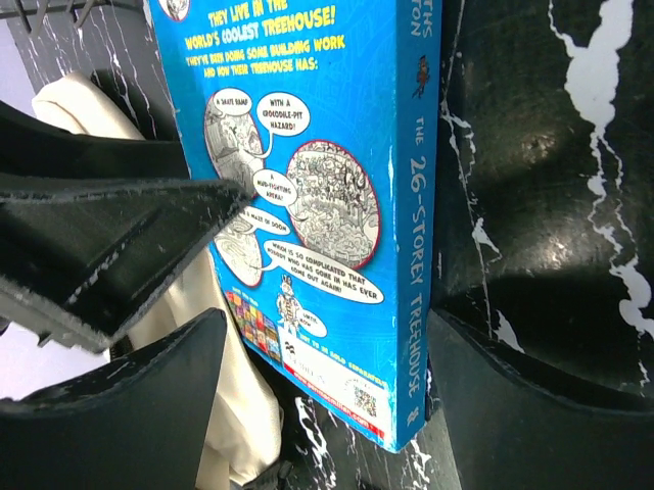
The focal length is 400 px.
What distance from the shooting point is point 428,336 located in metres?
0.15

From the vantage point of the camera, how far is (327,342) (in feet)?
0.56

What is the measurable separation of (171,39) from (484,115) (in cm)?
14.1

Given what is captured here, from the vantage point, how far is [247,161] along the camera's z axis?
164 mm

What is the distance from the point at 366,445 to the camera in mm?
225

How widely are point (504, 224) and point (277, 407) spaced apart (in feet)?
0.64

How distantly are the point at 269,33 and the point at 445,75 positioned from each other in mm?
58

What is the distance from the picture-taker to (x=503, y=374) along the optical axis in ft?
0.28

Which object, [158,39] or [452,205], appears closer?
[452,205]

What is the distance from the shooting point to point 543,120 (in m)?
0.10

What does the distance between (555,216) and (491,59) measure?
4.5 centimetres

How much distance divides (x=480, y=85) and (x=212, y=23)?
102mm

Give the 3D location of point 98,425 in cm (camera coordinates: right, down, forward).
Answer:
(-4.1, 3.1, 6.9)

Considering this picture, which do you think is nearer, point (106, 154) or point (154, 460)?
point (154, 460)

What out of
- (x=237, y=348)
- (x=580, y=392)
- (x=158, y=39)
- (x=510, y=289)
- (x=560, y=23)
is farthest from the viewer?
(x=237, y=348)

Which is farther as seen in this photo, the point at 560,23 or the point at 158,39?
the point at 158,39

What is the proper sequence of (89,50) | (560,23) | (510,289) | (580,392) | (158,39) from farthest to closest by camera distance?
1. (89,50)
2. (158,39)
3. (510,289)
4. (560,23)
5. (580,392)

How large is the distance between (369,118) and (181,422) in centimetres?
9.6

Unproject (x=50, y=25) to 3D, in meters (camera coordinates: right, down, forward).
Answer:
(-0.288, -0.231, 0.407)

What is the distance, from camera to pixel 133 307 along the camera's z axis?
0.16 meters

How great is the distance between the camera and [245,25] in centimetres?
13.5

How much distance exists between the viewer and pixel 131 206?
151 mm

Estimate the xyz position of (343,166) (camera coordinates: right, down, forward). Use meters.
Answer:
(0.004, -0.026, 0.125)
